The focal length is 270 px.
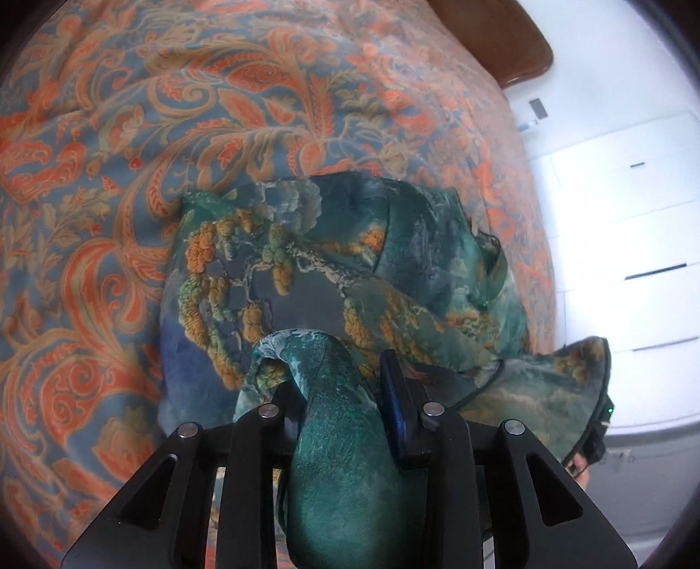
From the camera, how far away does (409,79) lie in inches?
12.71

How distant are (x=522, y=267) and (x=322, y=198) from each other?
480 mm

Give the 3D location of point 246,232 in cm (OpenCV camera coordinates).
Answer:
(-5.9, -3.5, 15.1)

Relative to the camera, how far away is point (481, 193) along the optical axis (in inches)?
15.79

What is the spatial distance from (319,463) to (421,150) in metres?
0.35

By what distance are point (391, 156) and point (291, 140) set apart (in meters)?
0.13

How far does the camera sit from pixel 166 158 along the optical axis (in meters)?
0.13

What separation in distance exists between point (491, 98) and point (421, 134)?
963 mm

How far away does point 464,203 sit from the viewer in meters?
0.35

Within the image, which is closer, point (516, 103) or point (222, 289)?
point (222, 289)

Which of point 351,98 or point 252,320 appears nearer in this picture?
point 252,320

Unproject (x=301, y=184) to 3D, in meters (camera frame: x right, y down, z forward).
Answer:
(-0.032, -0.076, 0.182)

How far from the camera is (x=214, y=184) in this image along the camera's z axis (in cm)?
15.3

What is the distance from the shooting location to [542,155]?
172.7 centimetres

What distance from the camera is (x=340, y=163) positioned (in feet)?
0.76

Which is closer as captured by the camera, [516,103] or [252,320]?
[252,320]

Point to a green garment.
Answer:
(333, 254)

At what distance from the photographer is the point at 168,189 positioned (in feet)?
0.44
